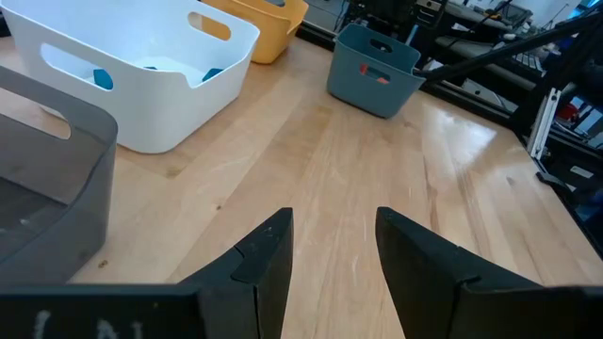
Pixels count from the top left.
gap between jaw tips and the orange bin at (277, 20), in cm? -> 40.1 centimetres
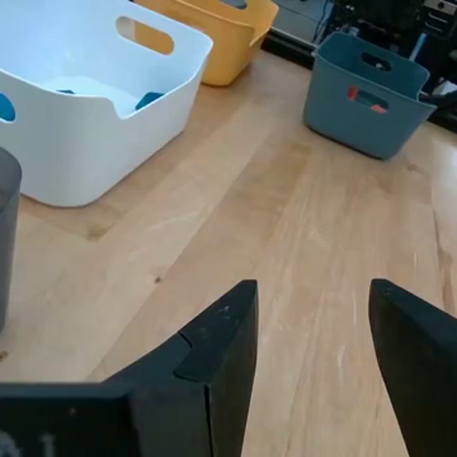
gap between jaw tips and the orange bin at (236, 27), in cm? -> 40.1 centimetres
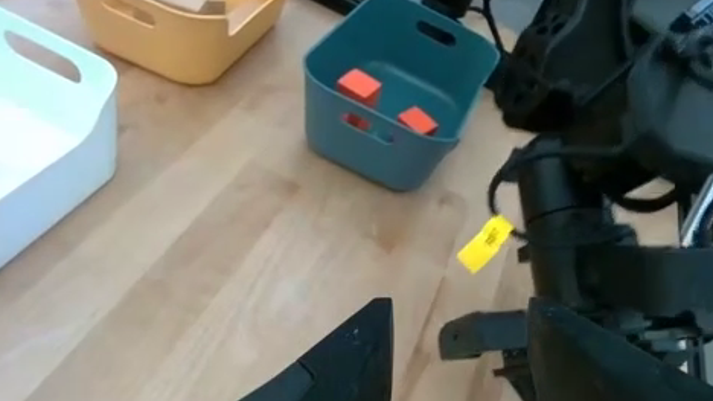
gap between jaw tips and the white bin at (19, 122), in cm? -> 40.5 centimetres
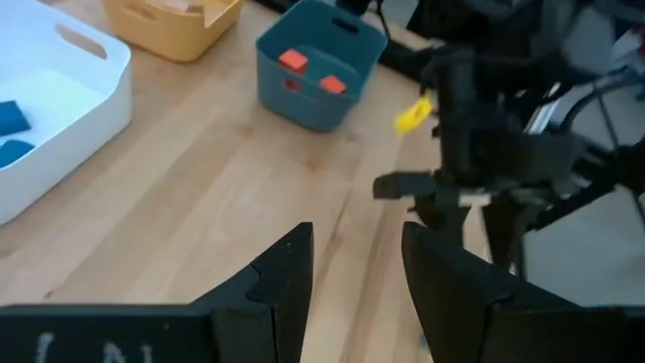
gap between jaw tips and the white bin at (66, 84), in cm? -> 41.1 centimetres
